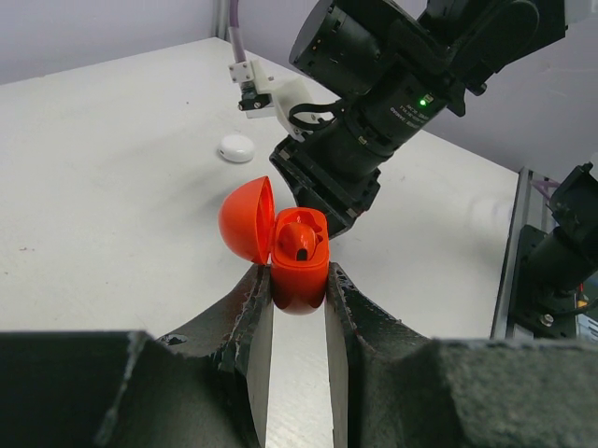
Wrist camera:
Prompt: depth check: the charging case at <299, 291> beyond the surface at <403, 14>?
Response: No

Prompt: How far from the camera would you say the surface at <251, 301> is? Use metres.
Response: Maybe 0.102 metres.

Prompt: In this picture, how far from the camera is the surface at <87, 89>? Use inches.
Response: It's roughly 21.6 inches from the lens.

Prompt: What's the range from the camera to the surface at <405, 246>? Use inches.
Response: The surface at <405, 246> sits about 17.6 inches away.

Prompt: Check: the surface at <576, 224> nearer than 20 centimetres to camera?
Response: No

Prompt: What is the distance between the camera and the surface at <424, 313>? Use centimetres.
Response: Estimated at 37.8 centimetres.

